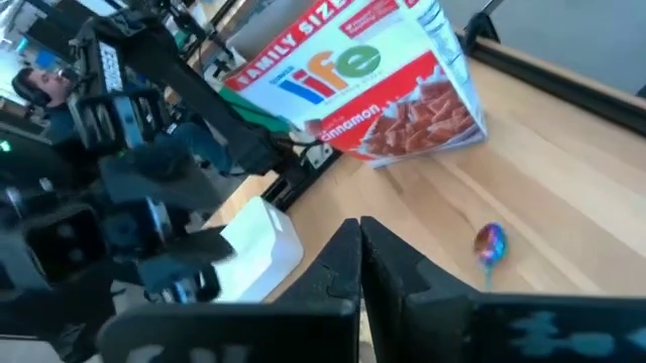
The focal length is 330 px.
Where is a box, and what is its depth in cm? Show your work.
Pixel: (355, 71)
Edges: (226, 83), (471, 83)
Apparent size = 471 − 226 = 245 px
True size ≈ 28.9 cm
Depth = focal length × true size ÷ apparent size = 330 × 28.9 ÷ 245 = 38.9 cm
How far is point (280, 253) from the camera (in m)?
0.561
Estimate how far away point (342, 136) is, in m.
0.478
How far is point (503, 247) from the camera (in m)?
0.389
